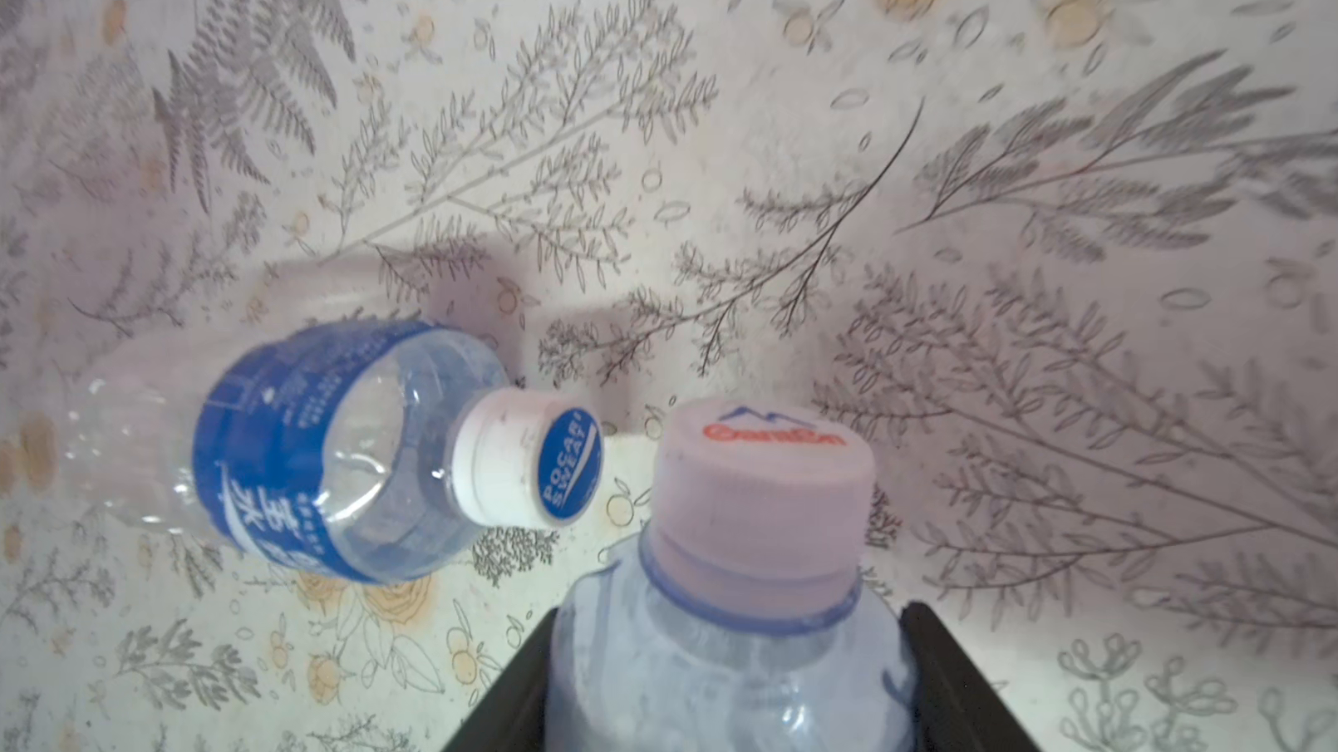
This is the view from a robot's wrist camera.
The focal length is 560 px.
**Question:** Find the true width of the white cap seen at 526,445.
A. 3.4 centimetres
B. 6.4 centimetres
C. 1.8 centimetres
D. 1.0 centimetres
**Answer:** A. 3.4 centimetres

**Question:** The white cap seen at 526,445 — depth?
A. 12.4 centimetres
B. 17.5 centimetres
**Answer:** A. 12.4 centimetres

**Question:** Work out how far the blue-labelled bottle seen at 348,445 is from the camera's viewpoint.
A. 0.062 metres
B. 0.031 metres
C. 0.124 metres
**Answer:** C. 0.124 metres

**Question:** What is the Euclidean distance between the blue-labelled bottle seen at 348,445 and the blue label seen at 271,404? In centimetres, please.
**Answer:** 2.3 centimetres

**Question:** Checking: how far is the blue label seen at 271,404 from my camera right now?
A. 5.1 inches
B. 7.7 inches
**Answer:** A. 5.1 inches

